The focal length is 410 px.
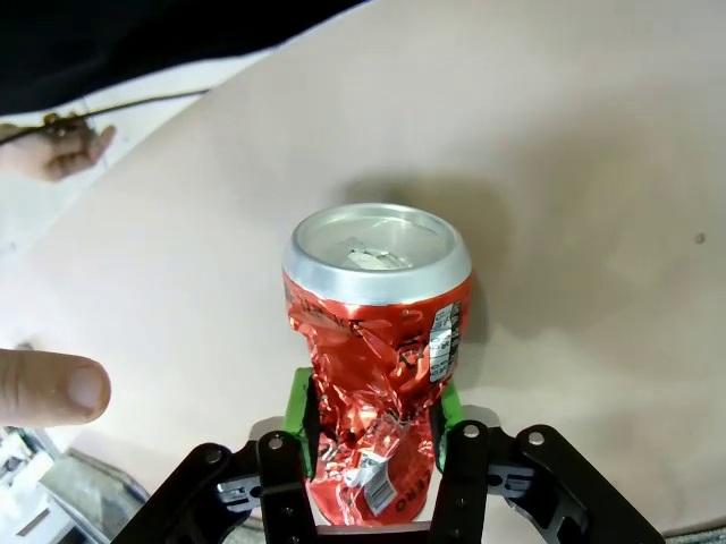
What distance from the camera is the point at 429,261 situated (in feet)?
0.356

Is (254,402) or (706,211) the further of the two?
(254,402)

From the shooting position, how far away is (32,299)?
30.3 centimetres

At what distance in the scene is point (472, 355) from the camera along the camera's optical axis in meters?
0.148

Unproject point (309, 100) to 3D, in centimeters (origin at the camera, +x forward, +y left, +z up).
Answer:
(12.7, 1.7, 5.9)

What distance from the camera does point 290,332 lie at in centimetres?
17.8

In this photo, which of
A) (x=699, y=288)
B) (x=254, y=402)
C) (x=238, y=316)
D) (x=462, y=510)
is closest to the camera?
(x=462, y=510)

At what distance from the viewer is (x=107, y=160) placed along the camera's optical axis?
0.179m

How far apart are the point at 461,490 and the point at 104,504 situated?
0.493m

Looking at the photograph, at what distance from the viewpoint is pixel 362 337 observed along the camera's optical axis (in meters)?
0.107

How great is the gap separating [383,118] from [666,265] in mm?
100

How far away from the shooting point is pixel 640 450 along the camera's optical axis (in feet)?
0.450

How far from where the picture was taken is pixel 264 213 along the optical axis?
0.506 ft

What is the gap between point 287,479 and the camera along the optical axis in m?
0.089

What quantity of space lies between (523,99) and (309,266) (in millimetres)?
75

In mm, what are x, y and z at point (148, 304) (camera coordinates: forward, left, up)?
(214, 121, -13)

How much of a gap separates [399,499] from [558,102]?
13.6 cm

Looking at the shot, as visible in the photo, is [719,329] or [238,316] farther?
[238,316]

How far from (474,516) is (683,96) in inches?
4.75

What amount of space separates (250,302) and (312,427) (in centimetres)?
7.5

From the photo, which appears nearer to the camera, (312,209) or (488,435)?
(488,435)

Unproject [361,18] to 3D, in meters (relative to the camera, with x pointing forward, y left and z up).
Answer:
(0.108, 0.000, 0.079)

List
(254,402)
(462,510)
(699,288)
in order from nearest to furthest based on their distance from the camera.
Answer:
(462,510), (699,288), (254,402)
